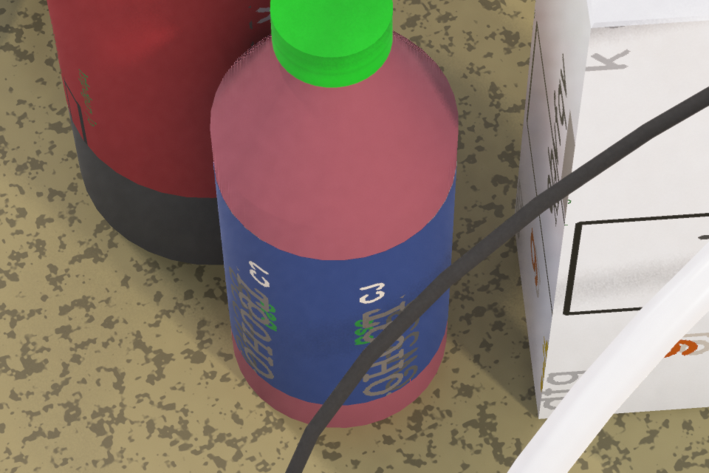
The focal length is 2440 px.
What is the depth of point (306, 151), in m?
0.61
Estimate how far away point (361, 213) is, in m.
0.62
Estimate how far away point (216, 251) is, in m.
0.74
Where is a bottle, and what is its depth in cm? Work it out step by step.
Location: (334, 206)
Edges: (218, 212), (453, 212)
Apparent size = 453 - 218 = 235 px
True size ~ 6.3 cm
Distance from the camera = focal length * true size / apparent size = 2440 * 6.3 / 235 = 65.4 cm
